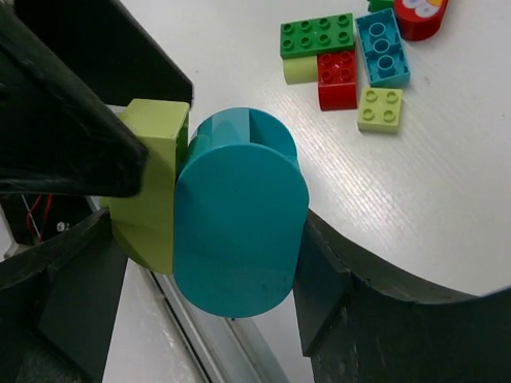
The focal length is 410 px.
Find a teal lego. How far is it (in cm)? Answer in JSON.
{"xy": [241, 187], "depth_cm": 11.3}
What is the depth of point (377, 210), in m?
0.33
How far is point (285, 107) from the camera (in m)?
0.38
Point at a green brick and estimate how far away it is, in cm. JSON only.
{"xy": [328, 34], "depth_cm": 34.8}
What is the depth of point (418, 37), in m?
0.34
